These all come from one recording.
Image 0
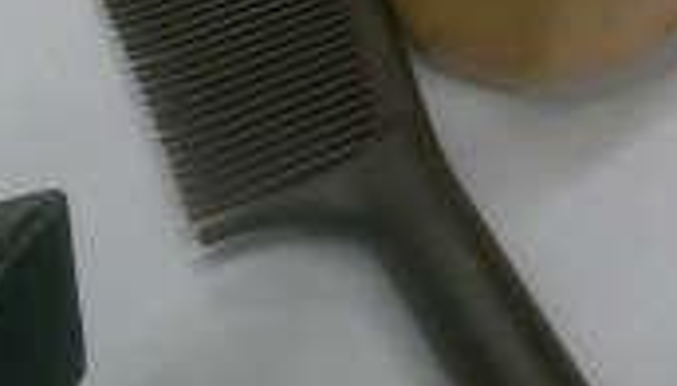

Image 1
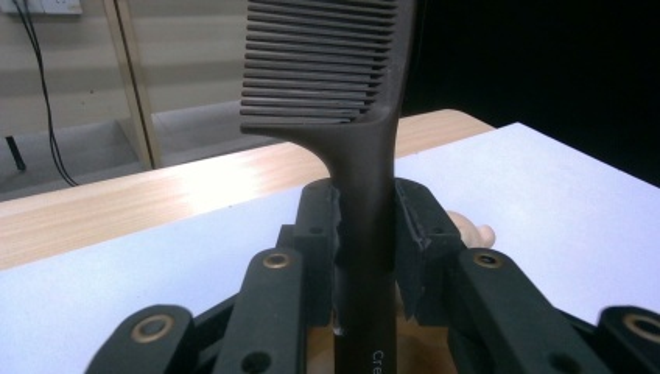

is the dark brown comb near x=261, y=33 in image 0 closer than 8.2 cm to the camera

no

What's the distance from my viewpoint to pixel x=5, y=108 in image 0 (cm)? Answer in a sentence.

From the lens, pixel x=5, y=108 in image 0 is about 15.6 cm away.

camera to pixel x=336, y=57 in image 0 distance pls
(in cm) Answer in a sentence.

The depth of pixel x=336, y=57 in image 0 is 15.8 cm.

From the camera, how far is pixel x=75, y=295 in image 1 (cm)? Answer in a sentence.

The picture puts pixel x=75, y=295 in image 1 at a depth of 18.0 cm.

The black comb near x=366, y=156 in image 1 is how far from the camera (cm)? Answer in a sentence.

Looking through the camera, the black comb near x=366, y=156 in image 1 is about 8.2 cm away.

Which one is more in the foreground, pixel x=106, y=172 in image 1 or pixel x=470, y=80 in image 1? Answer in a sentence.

Comparing pixel x=106, y=172 in image 1 with pixel x=470, y=80 in image 1, the nearer to the camera is pixel x=470, y=80 in image 1.

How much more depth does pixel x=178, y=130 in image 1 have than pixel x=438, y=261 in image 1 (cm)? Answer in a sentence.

The depth gap between pixel x=438, y=261 in image 1 and the farther pixel x=178, y=130 in image 1 is 155.4 cm.

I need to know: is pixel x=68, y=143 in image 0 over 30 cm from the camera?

no

